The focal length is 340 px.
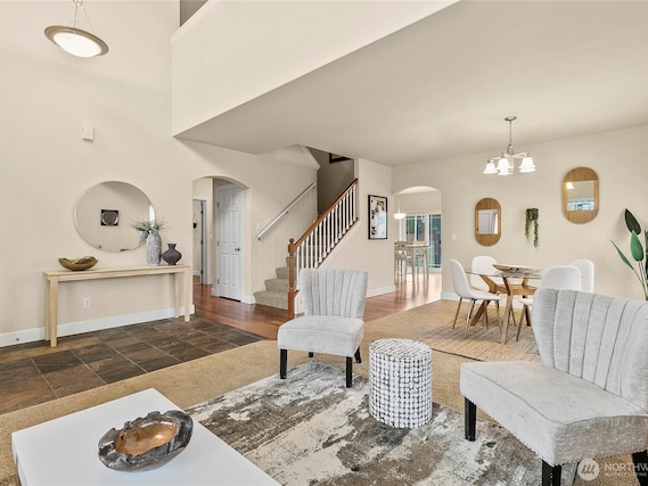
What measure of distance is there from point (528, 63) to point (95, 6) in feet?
16.2

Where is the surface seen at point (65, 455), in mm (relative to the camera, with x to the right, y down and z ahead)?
(-970, 798, 1260)

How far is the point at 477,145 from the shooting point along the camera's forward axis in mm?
5493

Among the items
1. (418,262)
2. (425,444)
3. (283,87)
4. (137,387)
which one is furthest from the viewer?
(418,262)

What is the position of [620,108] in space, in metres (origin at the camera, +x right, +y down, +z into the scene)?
(3.40, -1.54, 3.98)

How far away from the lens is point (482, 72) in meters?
3.04

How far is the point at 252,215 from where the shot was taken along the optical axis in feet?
19.6

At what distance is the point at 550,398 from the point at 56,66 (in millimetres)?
5471

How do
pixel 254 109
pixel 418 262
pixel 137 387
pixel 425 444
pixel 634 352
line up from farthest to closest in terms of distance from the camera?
pixel 418 262, pixel 254 109, pixel 137 387, pixel 425 444, pixel 634 352

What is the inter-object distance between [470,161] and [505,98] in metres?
2.64

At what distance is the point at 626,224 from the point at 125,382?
19.8 ft

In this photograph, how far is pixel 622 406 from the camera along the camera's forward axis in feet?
4.82

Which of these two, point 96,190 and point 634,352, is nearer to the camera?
point 634,352

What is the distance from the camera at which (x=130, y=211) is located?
4.50 m

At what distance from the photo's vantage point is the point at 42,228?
382 cm

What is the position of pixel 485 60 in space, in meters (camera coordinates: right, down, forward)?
(1.33, -1.51, 2.84)

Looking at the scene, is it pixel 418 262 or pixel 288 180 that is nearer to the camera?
pixel 288 180

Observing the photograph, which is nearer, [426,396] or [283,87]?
[426,396]

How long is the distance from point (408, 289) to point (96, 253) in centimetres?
596

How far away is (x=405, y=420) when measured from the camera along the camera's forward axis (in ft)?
6.81

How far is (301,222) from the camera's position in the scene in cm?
696

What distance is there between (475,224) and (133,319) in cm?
568

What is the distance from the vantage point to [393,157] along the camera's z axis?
6432 millimetres
